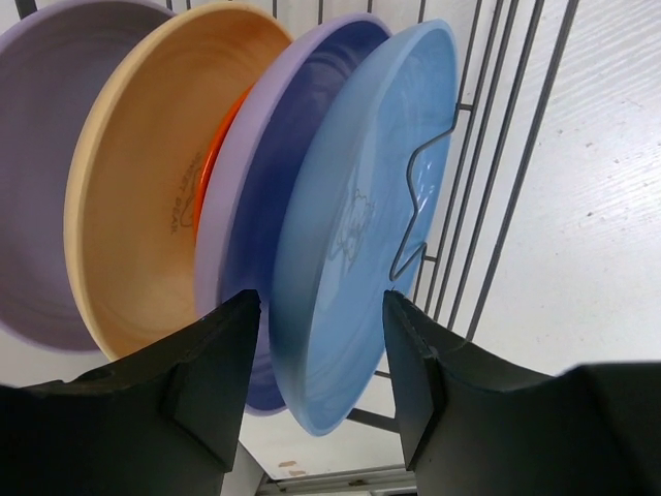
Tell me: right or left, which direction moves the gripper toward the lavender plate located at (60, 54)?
Left.
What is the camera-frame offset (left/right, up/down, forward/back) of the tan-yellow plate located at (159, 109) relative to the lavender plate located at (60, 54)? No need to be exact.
Right 50 millimetres, down 29 millimetres, back 12 millimetres.
